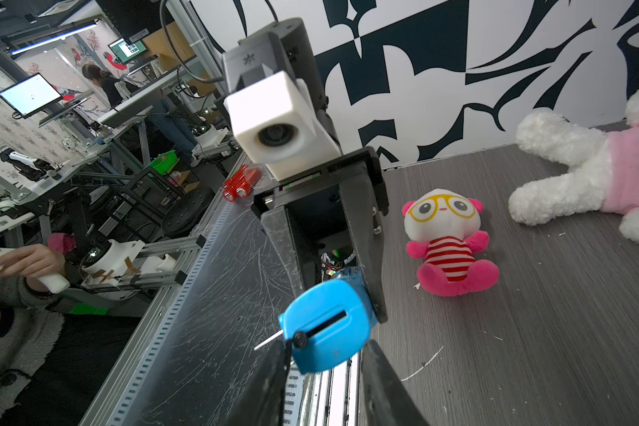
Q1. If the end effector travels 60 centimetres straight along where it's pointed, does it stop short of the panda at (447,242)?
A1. No.

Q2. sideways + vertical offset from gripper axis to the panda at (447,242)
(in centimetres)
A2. 18.9 to the right and 12.3 down

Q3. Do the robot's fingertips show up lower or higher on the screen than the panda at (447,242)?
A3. Lower.

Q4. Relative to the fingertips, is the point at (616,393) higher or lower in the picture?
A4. Lower.

